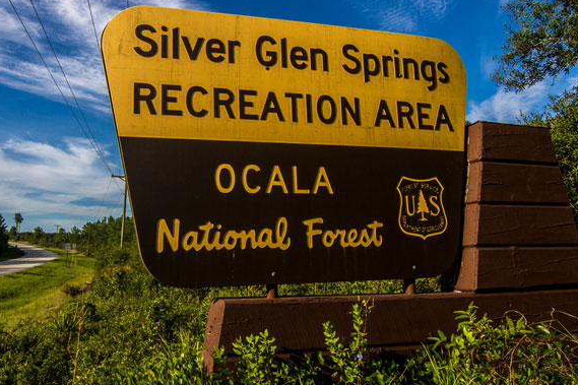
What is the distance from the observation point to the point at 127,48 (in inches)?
103

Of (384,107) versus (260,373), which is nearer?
(260,373)

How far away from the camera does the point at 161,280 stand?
2.62 m

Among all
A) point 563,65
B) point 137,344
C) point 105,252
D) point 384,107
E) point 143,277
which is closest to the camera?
point 384,107

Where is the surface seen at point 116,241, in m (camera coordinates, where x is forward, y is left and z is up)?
(43.01, 20.62, -5.69)

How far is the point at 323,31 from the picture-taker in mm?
3161

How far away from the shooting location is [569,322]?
3.48 m

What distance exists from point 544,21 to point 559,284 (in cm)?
996

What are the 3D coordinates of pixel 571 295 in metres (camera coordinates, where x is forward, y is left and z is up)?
(3.50, -2.36, -0.86)

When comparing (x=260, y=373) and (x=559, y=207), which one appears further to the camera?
(x=559, y=207)

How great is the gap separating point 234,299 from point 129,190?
1.07 meters

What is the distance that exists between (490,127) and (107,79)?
321 centimetres

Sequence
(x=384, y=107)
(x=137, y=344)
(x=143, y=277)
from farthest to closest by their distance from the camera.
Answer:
(x=143, y=277)
(x=137, y=344)
(x=384, y=107)

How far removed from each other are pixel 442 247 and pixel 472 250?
0.23 m

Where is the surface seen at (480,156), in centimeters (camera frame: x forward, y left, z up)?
(343, -162, 32)

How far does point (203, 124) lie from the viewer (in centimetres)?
275

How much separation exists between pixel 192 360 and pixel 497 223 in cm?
268

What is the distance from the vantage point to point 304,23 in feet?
10.3

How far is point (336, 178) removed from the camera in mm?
3069

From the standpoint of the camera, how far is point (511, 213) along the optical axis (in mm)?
3461

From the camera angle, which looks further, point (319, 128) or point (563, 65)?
point (563, 65)

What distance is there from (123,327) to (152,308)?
1298 millimetres

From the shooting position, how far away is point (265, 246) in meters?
2.83
